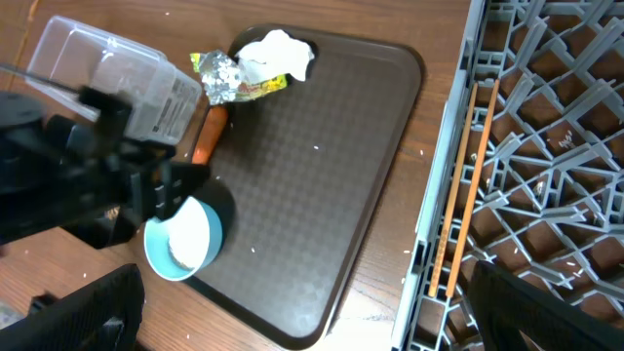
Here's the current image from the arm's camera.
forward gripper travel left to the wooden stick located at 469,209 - 21.6 cm
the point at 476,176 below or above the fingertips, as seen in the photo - above
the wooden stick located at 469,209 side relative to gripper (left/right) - right
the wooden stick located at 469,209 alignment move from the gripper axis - 16.8 cm right / 10.0 cm down
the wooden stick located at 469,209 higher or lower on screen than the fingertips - higher
